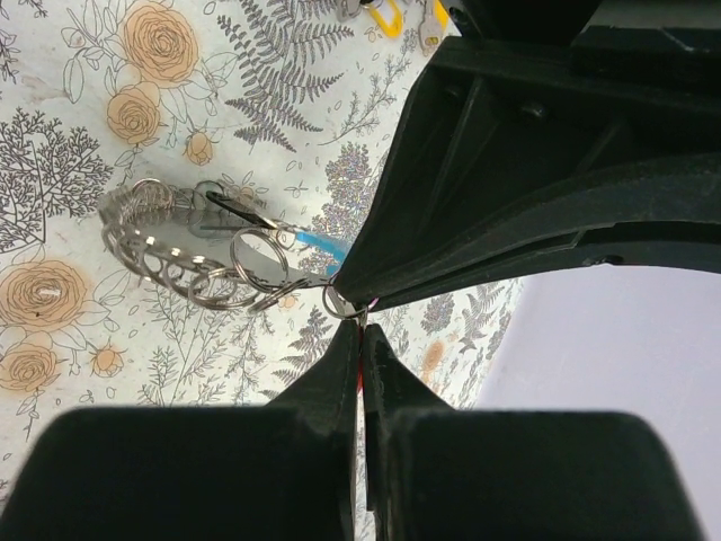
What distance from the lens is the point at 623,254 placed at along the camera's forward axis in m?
0.113

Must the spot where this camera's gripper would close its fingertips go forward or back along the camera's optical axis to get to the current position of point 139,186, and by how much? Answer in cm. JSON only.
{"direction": "forward", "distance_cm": 9.6}

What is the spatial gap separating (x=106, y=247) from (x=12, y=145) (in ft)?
0.209

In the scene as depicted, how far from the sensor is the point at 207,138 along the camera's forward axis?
0.265 metres

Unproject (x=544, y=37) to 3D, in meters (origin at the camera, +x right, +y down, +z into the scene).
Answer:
(0.051, -0.067, 0.123)

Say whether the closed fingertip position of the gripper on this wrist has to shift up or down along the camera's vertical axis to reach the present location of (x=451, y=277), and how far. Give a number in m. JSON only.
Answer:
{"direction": "up", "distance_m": 0.018}

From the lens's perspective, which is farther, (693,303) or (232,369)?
(693,303)

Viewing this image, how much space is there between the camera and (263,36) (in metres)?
0.269

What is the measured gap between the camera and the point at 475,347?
24.37 inches

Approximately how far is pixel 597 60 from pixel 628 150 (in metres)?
0.020

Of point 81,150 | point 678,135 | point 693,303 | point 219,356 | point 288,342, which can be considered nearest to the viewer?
point 678,135

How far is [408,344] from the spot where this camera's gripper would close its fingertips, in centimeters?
35.3

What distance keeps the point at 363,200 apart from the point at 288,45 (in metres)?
0.133

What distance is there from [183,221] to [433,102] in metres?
0.181

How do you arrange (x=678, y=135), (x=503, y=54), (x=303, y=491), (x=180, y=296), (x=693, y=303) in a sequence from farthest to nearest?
(x=693, y=303) → (x=180, y=296) → (x=503, y=54) → (x=678, y=135) → (x=303, y=491)

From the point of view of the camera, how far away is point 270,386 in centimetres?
36.4

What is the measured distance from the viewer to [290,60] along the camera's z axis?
11.31 inches

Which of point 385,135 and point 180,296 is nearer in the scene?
point 180,296

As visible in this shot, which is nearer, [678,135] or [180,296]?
[678,135]

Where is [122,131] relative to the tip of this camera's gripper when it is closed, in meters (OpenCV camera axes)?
(-0.128, -0.095, 0.082)

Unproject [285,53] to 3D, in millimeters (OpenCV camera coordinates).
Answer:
(-51, -144, 283)

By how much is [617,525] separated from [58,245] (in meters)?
0.267

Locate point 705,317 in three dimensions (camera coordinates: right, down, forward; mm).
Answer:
(433, 53, 553)

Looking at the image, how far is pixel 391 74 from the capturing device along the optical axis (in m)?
0.353

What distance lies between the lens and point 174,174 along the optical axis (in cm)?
25.7

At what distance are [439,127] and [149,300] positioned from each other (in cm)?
21.3

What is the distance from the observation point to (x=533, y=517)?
1.15 inches
